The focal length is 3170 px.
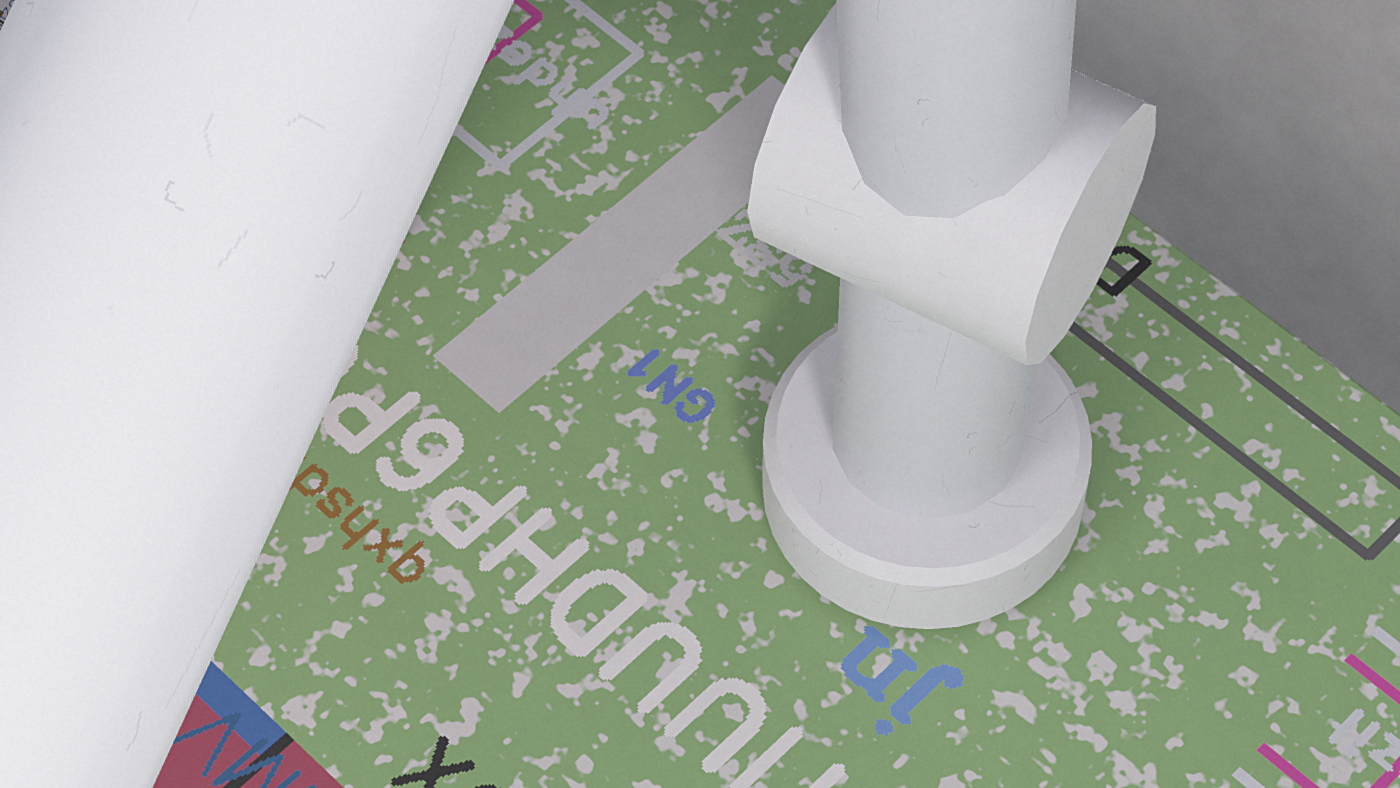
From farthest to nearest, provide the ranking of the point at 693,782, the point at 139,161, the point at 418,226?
the point at 418,226 > the point at 693,782 > the point at 139,161

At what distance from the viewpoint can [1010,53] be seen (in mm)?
739

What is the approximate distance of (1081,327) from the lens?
1.02 meters

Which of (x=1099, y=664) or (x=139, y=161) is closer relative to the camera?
(x=139, y=161)

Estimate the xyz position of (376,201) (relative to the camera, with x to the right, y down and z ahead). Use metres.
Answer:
(-0.041, -0.024, 0.401)

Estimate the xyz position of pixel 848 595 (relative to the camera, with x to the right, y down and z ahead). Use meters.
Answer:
(0.045, 0.060, 0.951)

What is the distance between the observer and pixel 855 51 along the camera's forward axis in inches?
29.89

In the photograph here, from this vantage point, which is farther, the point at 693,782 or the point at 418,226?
the point at 418,226

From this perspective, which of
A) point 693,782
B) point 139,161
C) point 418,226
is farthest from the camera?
point 418,226

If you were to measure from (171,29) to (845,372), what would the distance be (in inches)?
20.88

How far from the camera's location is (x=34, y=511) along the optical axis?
0.38m

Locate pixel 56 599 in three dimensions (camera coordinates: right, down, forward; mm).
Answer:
(-78, 25, 383)

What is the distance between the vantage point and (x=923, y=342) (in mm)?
859

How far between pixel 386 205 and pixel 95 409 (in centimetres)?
4.7

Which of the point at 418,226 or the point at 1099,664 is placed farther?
the point at 418,226

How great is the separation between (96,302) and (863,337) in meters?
0.51

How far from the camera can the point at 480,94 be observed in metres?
1.07

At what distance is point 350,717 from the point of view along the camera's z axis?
94.7 centimetres

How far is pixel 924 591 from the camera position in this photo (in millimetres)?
935

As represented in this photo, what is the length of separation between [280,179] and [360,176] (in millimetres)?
11

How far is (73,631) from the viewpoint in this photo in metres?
0.39

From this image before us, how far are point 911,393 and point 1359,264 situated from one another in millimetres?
745

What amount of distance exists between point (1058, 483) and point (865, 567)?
6.4cm
